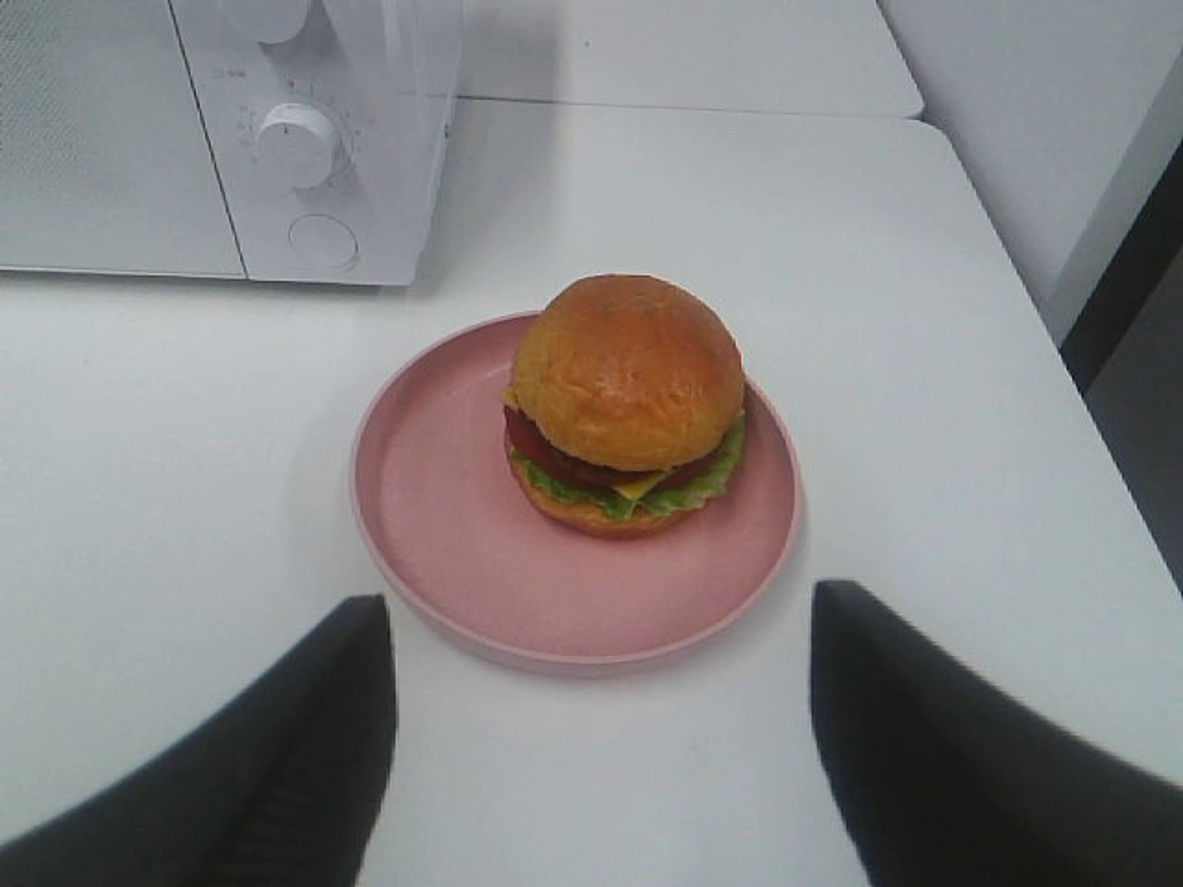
For the round button at x=322, y=241 and the round pink plate, which is farther from the camera?
the round button
Figure out whether the burger or the microwave is nearer the camera.
the burger
How wide does the hand have to open to take the burger?
10.9 cm
Can I get the width of the round button at x=322, y=241?
3.5 cm
how far between the burger at x=625, y=388 and the microwave at x=248, y=139
23.3 cm
